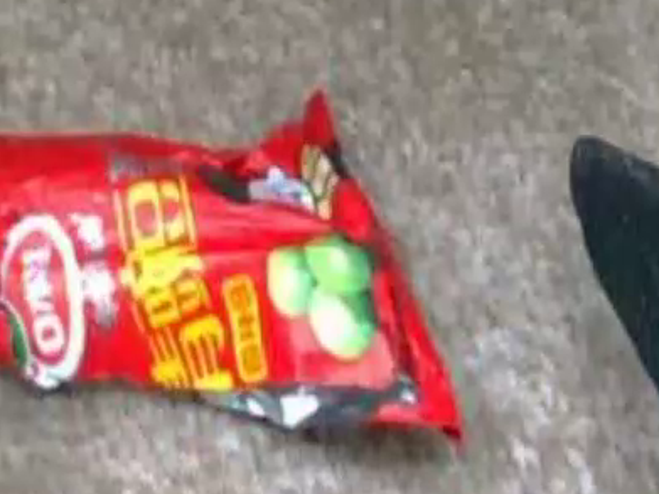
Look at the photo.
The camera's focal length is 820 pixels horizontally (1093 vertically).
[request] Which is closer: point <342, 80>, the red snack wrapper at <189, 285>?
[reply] The red snack wrapper at <189, 285> is nearer.
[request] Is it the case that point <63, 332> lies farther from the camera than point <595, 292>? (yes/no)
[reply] No
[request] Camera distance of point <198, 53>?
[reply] It's about 6 inches away.
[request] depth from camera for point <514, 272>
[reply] About 6 inches.
